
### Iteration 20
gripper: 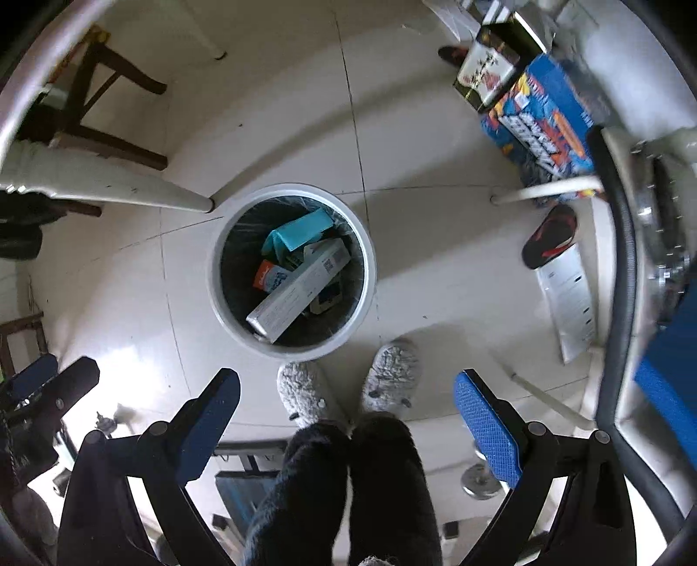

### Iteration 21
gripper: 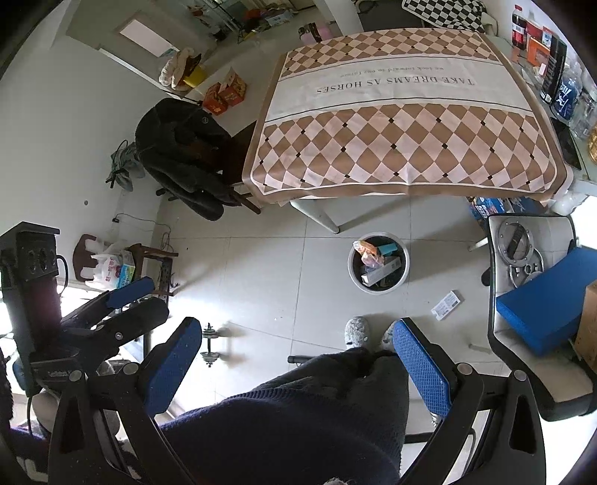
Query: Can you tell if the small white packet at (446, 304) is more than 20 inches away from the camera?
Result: yes
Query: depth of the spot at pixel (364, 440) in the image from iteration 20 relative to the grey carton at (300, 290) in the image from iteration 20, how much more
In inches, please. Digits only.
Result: 3.6
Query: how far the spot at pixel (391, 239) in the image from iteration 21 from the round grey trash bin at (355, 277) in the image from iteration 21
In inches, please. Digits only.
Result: 8.3
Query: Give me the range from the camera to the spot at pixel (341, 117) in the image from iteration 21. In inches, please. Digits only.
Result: 19.9
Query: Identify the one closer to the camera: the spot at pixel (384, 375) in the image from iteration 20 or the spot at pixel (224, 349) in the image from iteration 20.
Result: spot at pixel (384, 375) in the image from iteration 20
